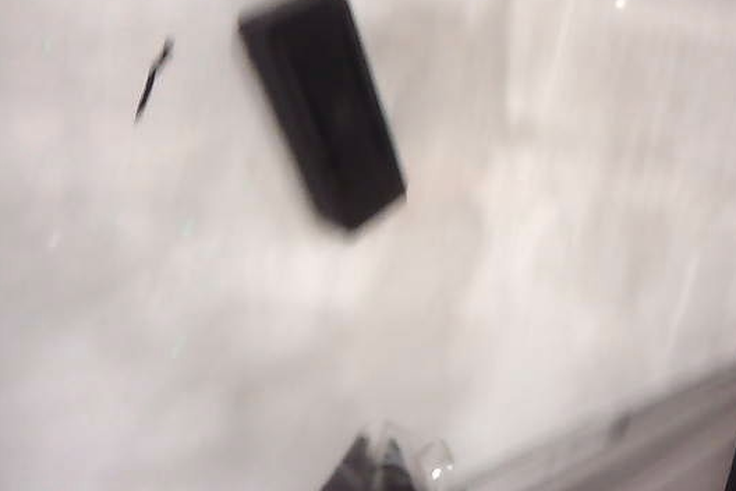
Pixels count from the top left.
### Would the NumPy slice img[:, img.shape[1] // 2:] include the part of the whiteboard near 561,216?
yes

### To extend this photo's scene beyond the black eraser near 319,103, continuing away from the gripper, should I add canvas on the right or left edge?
left

